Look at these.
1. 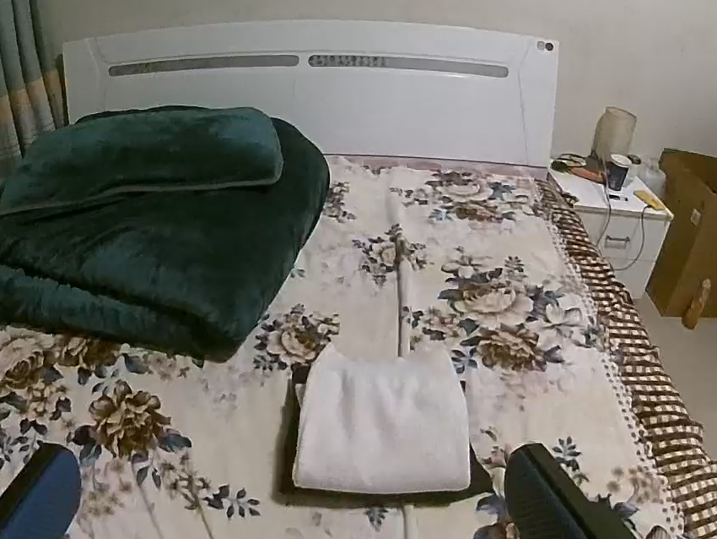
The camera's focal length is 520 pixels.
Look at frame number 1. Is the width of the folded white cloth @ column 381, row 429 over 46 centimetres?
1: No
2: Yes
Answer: 1
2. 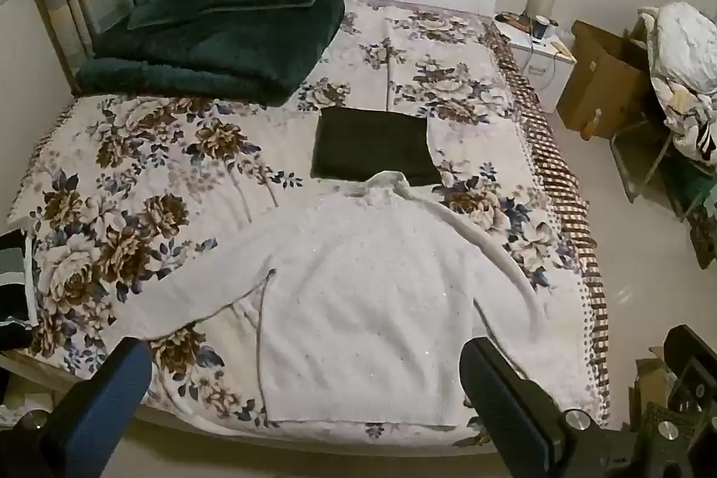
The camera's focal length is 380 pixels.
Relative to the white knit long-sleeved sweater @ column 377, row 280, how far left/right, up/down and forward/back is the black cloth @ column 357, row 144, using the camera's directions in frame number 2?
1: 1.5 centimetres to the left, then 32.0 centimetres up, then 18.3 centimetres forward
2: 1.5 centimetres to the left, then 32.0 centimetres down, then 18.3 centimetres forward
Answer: 1
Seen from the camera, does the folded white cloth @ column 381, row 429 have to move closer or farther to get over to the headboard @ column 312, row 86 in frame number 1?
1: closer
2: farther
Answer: 2
